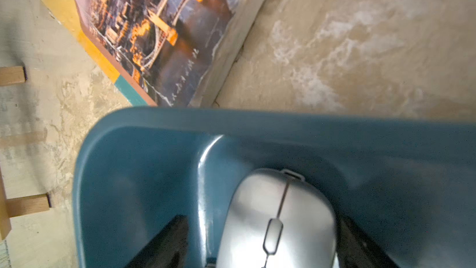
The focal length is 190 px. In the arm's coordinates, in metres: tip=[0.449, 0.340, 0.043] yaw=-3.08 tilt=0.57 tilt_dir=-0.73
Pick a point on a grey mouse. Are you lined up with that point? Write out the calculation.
Grey mouse: at (277, 248)
Where the gripper would land: (262, 228)
Offset right in the picture ≈ 0.009 m
Offset up in the picture ≈ -0.007 m
Picture right, in the arm's axes = (cos(yaw), sin(yaw)) = (cos(-3.08), sin(-3.08)) = (-0.998, -0.062)
Picture up, in the arm's axes = (-sin(yaw), cos(yaw)) = (0.062, -0.998)
Move = offset right × picture right + offset up × picture up = 0.009 × (-0.998, -0.062) + (-0.007) × (0.062, -0.998) = (-0.009, 0.006) m
New position = tip + move = (0.449, 0.340) + (-0.009, 0.006) = (0.440, 0.346) m
Length of the move = √((-0.009)² + 0.006²) = 0.011 m
Lined up (within 0.02 m)? 0.011 < 0.02, so yes
